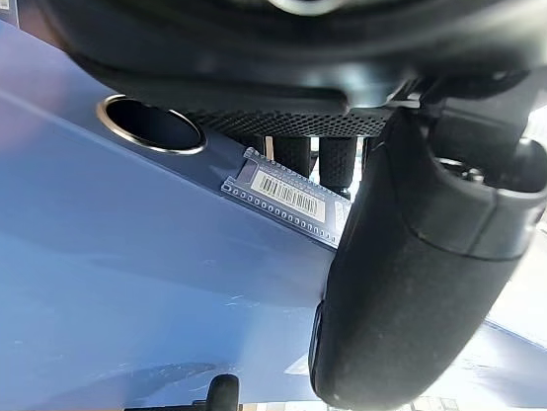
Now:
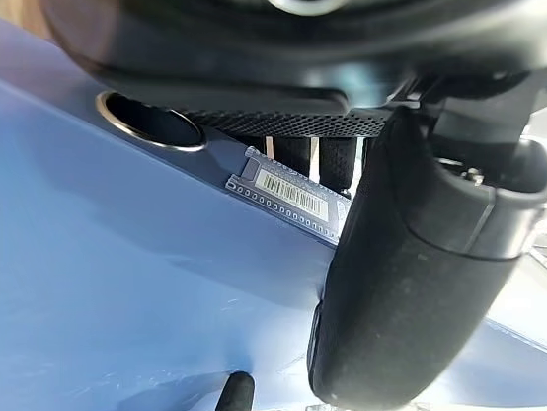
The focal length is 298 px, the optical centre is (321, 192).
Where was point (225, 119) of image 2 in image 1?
on the gripper
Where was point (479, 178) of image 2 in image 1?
on the gripper
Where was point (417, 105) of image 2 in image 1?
on the gripper
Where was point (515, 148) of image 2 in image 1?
on the gripper
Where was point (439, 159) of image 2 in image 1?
on the gripper
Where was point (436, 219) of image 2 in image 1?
on the gripper
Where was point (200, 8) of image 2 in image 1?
on the gripper
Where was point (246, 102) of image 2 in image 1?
on the gripper
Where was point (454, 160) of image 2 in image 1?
on the gripper
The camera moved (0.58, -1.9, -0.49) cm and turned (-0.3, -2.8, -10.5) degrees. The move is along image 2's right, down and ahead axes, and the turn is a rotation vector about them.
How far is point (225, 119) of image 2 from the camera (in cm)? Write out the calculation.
In image 1: it moves with the camera, so can't triangulate
Estimated depth ≈ 9.2 cm
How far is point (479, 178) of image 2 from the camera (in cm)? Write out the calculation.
In image 1: it moves with the camera, so can't triangulate
Estimated depth ≈ 6.3 cm
